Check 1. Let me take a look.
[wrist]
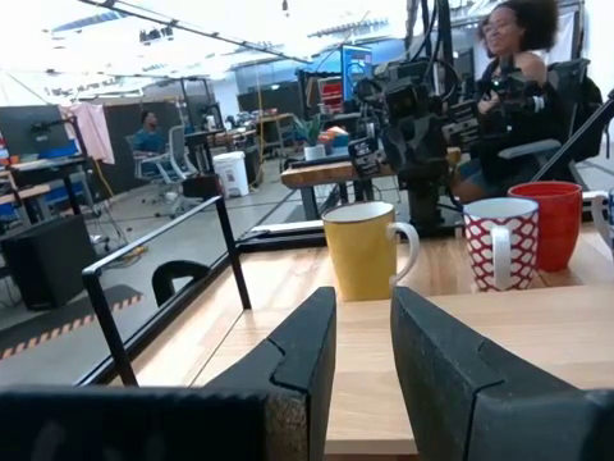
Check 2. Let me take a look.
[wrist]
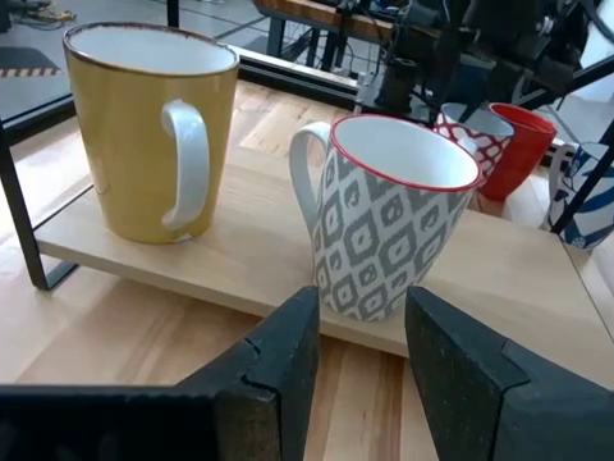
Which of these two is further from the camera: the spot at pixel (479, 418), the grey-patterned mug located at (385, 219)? the grey-patterned mug located at (385, 219)
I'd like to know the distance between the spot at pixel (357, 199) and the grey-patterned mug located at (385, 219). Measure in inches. 0.7 inches
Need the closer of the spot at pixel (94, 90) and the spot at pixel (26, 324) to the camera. the spot at pixel (94, 90)
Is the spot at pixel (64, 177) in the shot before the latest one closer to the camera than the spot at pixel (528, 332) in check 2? no
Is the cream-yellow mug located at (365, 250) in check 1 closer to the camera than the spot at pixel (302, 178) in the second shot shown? no
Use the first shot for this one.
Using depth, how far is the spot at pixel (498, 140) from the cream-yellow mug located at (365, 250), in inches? 58.7 inches
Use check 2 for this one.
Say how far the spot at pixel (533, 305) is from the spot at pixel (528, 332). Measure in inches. 1.3 inches
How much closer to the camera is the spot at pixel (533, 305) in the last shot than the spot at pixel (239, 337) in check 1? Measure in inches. 4.7 inches
